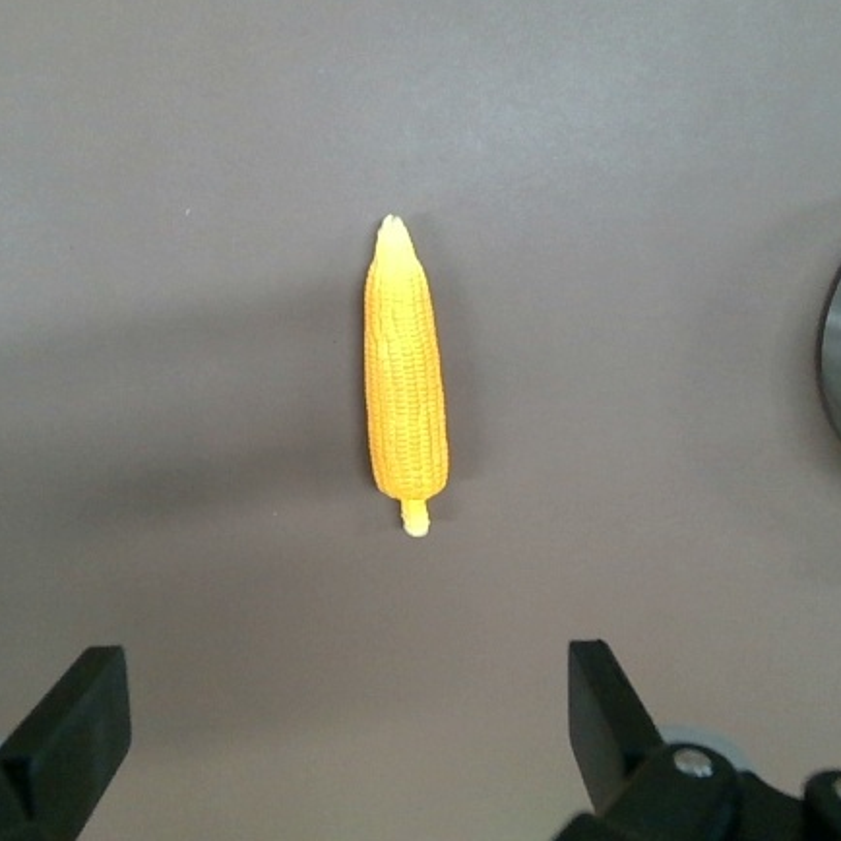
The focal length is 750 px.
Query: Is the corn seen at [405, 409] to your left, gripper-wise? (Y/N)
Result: N
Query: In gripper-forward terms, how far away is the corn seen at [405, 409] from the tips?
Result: ~31.4 centimeters
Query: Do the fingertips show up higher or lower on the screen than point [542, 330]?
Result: lower
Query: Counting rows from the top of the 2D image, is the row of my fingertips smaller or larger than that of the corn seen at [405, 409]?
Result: larger
